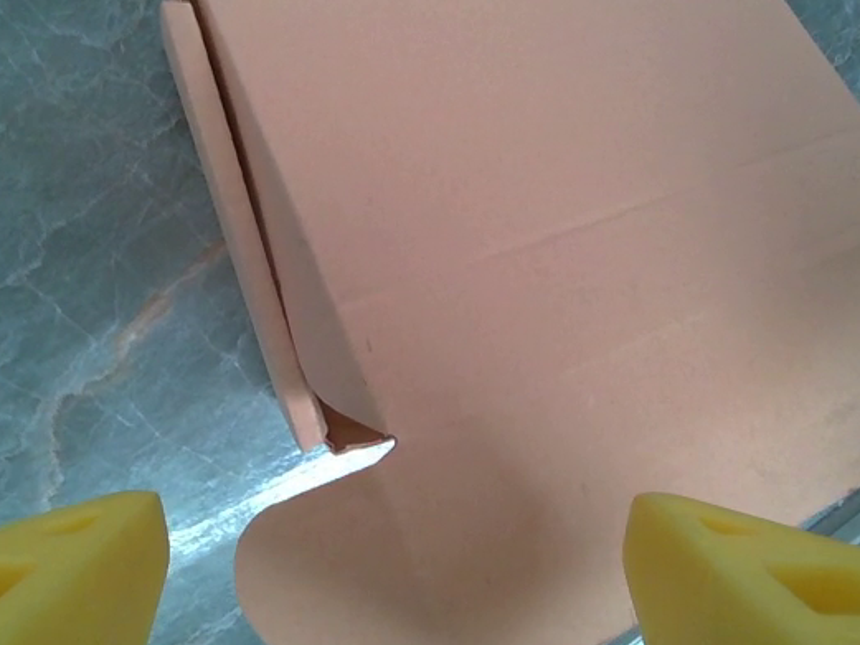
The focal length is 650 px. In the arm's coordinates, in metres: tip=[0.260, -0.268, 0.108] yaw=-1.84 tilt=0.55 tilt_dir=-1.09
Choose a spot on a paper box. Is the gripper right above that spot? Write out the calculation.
Paper box: at (571, 230)
Spot straight below the gripper: (376, 503)
Offset right in the image ≈ 0.046 m
Offset up in the image ≈ 0.042 m
Image right, in the arm's axes = (cos(yaw), sin(yaw)) = (cos(-1.84), sin(-1.84)) = (-0.266, -0.964)
Image up, in the arm's axes = (-sin(yaw), cos(yaw)) = (0.964, -0.266)
Move = offset right × image right + offset up × image up = 0.046 × (-0.266, -0.964) + 0.042 × (0.964, -0.266) = (0.028, -0.056) m
Target = tip + move = (0.260, -0.268) + (0.028, -0.056) = (0.288, -0.324) m
Distance to move = √(0.028² + (-0.056)²) = 0.063 m
Lined up (within 0.02 m)? 0.063 ≥ 0.02, so no
